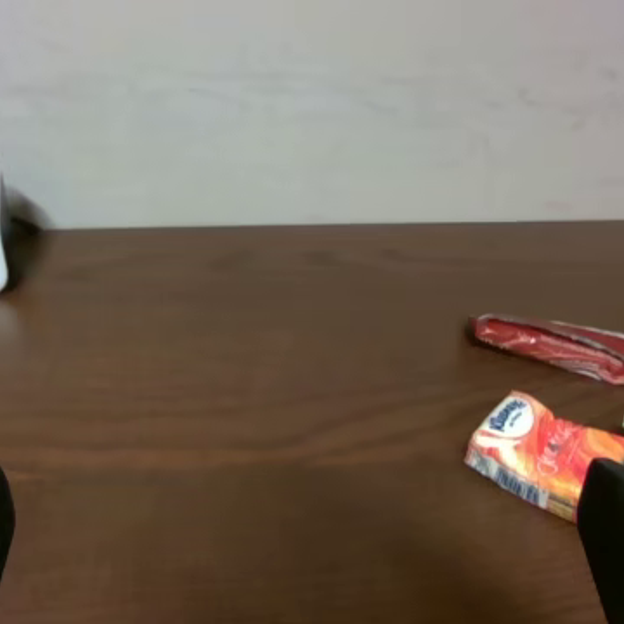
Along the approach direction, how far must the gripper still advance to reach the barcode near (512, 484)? 169 mm
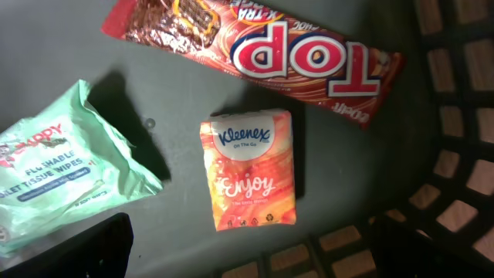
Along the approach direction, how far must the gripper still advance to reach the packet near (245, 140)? 58 mm
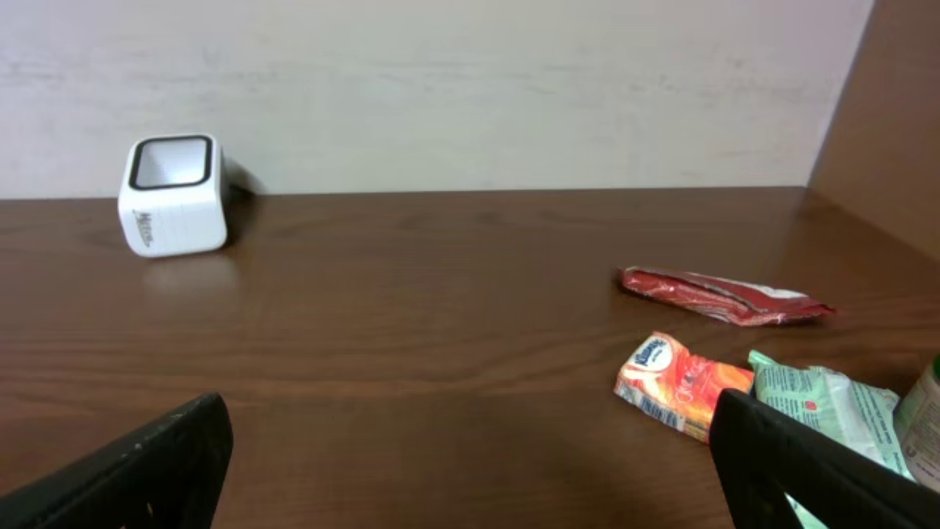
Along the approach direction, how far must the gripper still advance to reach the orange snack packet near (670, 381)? 176 mm
